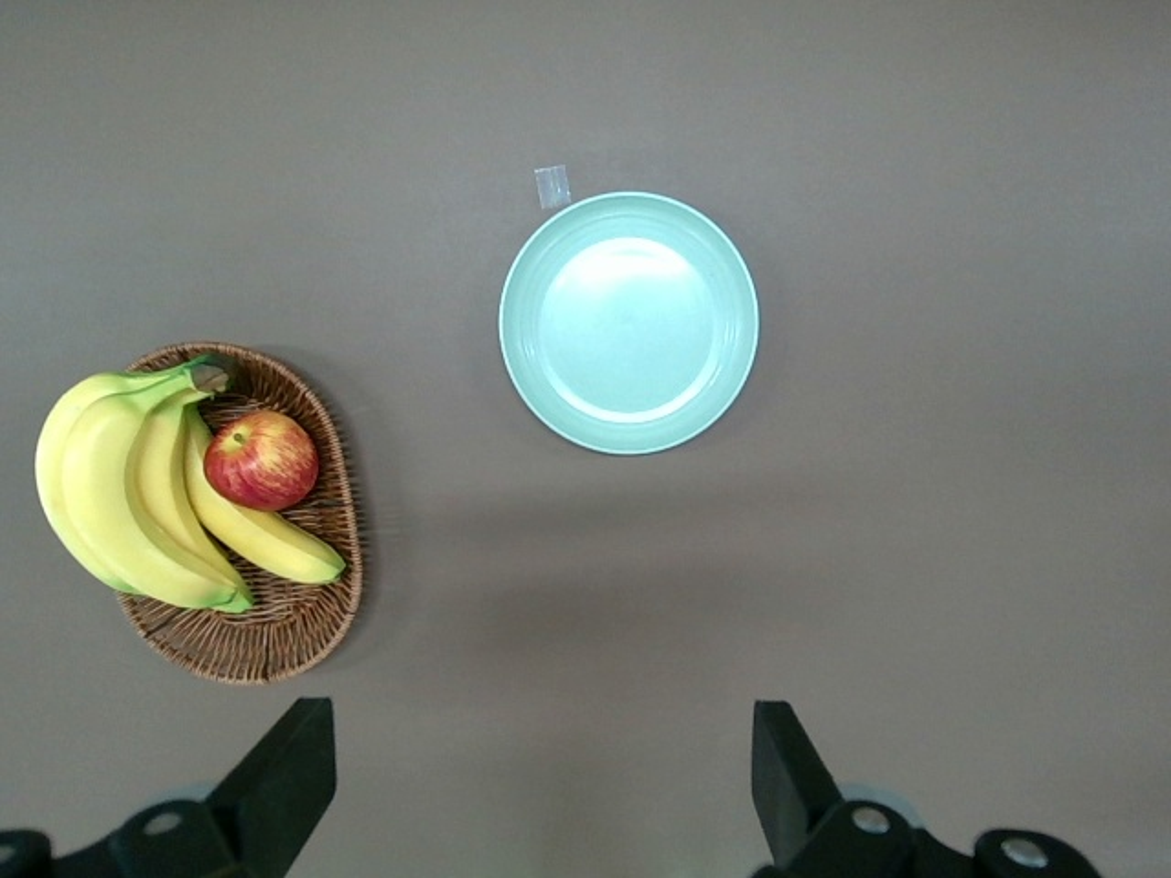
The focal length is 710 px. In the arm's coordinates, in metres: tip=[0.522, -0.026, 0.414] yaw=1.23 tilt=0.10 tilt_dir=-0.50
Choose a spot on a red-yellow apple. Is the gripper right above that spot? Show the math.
Red-yellow apple: at (262, 465)
Spot straight below the gripper: (586, 432)
Error right in the image ≈ -0.239 m
Error up in the image ≈ -0.015 m
Image right, in the arm's axes = (cos(yaw), sin(yaw)) = (cos(1.23), sin(1.23)) = (0.334, 0.942)
Image up, in the arm's axes = (-sin(yaw), cos(yaw)) = (-0.942, 0.334)
Move = error right × image right + error up × image up = -0.239 × (0.334, 0.942) + (-0.015) × (-0.942, 0.334) = (-0.066, -0.230) m
Goal = tip + move = (0.522, -0.026) + (-0.066, -0.230) = (0.456, -0.256) m
Distance to move = √((-0.066)² + (-0.230)²) = 0.239 m
Lined up (within 0.02 m)? 0.239 ≥ 0.02, so no
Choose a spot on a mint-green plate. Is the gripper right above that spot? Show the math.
Mint-green plate: at (628, 302)
Spot straight below the gripper: (586, 432)
Error right in the image ≈ 0.034 m
Error up in the image ≈ 0.100 m
Image right, in the arm's axes = (cos(yaw), sin(yaw)) = (cos(1.23), sin(1.23)) = (0.334, 0.942)
Image up, in the arm's axes = (-sin(yaw), cos(yaw)) = (-0.942, 0.334)
Move = error right × image right + error up × image up = 0.034 × (0.334, 0.942) + 0.100 × (-0.942, 0.334) = (-0.083, 0.065) m
Goal = tip + move = (0.522, -0.026) + (-0.083, 0.065) = (0.439, 0.039) m
Distance to move = √((-0.083)² + 0.065²) = 0.105 m
Lined up (within 0.02 m)? 0.105 ≥ 0.02, so no
